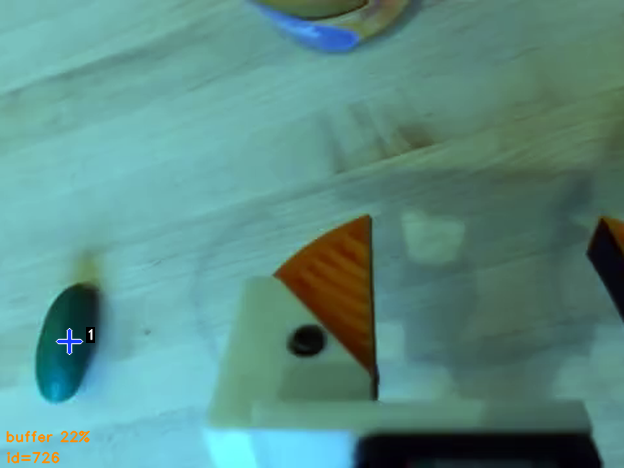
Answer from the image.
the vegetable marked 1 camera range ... 34.4cm
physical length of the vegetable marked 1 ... 11.3cm
